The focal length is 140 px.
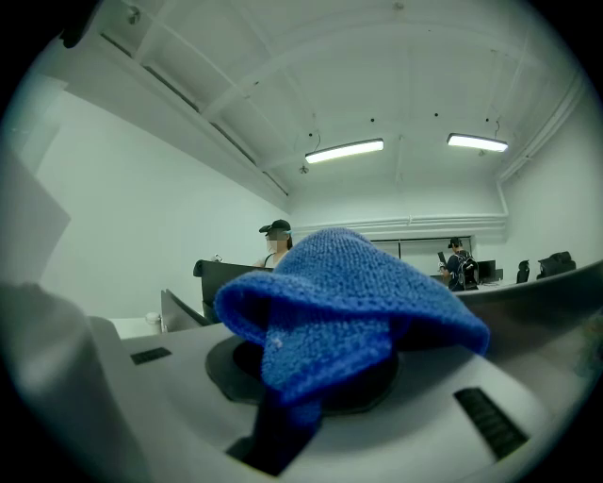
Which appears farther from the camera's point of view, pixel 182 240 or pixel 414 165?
pixel 414 165

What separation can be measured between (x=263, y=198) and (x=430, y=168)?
366.2 centimetres

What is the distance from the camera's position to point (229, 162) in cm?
219.5

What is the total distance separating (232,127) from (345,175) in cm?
252.8

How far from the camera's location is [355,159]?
2562 mm

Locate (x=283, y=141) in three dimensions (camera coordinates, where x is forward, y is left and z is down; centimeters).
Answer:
(236.3, 44.0, -186.6)

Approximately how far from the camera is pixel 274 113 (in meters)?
1.768

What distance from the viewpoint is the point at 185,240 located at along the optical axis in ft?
4.408

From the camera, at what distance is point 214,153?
6.231 feet

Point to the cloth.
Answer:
(344, 292)

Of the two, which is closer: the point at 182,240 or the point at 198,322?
the point at 198,322

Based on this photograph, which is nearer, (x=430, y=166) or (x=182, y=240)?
(x=182, y=240)

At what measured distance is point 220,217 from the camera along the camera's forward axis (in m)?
1.840

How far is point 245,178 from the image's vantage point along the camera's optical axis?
8.366 feet

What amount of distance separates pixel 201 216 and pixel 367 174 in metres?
3.275

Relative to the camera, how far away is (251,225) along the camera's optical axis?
2381mm

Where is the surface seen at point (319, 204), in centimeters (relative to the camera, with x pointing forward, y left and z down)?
(339.8, -33.1, -88.5)

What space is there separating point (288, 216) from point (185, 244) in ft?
8.470
